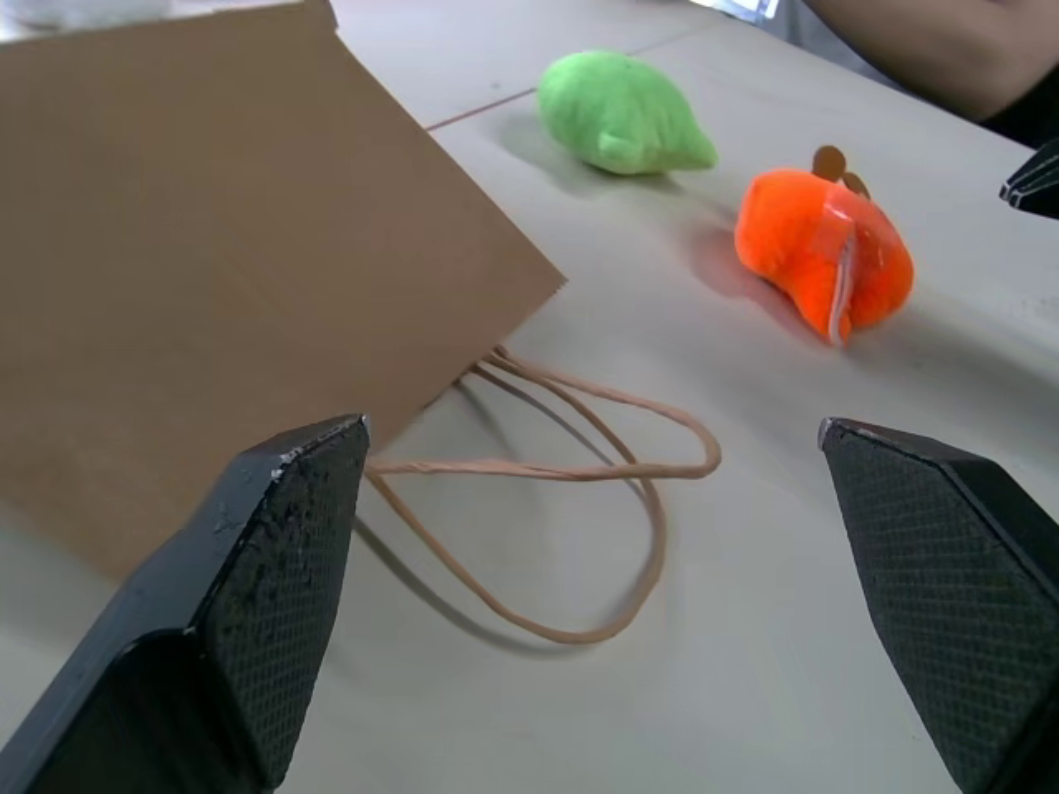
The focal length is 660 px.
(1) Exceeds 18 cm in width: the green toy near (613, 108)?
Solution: No.
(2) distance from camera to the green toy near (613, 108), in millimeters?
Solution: 340 mm.
